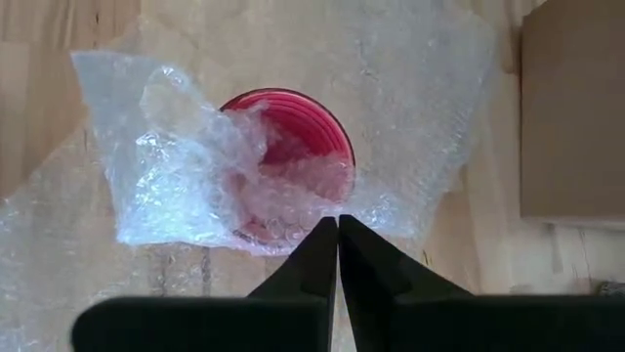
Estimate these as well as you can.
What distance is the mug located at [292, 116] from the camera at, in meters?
Looks like 0.194 m.
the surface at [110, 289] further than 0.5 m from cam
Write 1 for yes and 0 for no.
0
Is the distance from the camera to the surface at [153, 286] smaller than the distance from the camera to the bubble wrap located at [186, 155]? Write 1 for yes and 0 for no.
0
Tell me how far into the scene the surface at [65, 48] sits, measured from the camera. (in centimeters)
Depth: 23.7 cm.
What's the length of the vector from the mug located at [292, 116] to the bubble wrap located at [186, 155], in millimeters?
I get 71 mm.
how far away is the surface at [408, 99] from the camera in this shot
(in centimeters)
Roughly 33.2 cm from the viewpoint.
